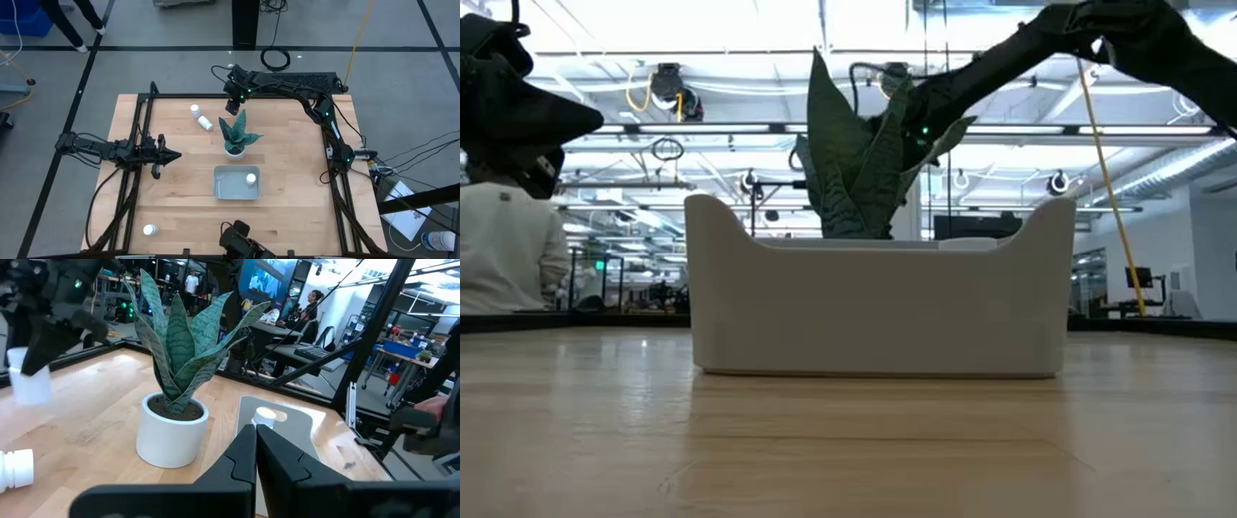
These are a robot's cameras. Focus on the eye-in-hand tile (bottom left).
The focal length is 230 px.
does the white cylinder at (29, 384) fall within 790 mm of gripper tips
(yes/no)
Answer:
yes
